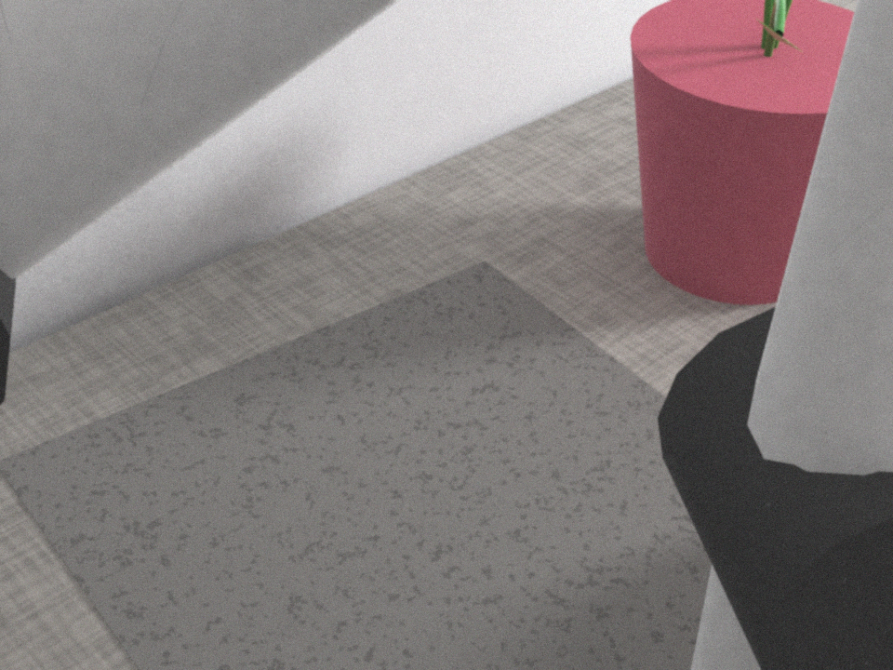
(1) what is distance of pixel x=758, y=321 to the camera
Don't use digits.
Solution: thirty-five centimetres
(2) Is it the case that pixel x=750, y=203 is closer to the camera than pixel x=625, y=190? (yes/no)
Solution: yes
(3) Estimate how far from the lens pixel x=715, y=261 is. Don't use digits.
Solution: sixty-seven centimetres
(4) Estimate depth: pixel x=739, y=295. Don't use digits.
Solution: sixty-eight centimetres
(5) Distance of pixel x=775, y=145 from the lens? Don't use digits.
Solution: sixty-one centimetres
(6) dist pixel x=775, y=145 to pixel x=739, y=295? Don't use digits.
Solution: ten centimetres
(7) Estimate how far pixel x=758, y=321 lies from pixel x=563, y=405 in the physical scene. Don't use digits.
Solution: twenty-seven centimetres
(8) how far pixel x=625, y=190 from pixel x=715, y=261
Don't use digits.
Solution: twelve centimetres
